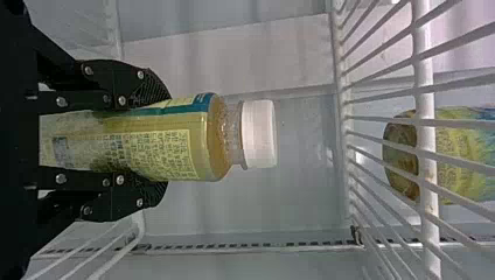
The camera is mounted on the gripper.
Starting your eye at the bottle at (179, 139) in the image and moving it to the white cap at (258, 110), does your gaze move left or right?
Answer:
right
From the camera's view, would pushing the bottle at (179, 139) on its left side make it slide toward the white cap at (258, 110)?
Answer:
yes
